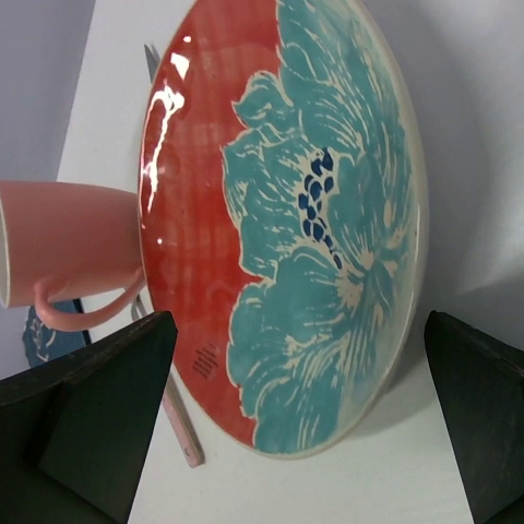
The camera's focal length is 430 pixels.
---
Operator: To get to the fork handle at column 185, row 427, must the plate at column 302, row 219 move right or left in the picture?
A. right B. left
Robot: B
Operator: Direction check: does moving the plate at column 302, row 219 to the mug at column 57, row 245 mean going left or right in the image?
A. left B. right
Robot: A
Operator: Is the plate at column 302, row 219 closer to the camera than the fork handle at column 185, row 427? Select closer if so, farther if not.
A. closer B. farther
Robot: A
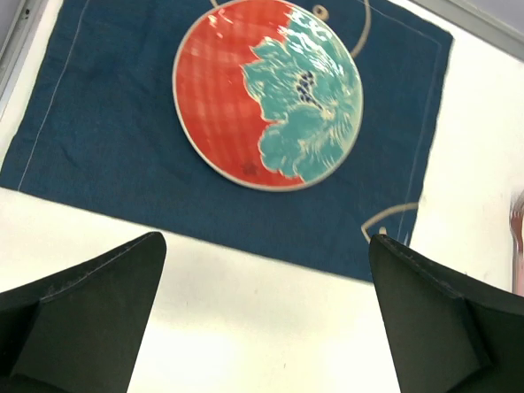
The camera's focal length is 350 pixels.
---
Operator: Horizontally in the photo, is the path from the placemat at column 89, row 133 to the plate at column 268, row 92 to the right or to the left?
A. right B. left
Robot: A
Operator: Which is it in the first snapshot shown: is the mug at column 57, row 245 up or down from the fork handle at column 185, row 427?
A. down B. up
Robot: B
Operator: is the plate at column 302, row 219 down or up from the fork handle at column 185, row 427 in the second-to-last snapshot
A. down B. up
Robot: B
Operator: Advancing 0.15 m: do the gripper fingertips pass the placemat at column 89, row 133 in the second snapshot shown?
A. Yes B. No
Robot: B
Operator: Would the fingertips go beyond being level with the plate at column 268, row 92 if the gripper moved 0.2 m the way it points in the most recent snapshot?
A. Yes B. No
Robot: B
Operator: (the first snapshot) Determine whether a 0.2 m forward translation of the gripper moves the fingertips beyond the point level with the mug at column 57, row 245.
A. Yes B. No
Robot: A
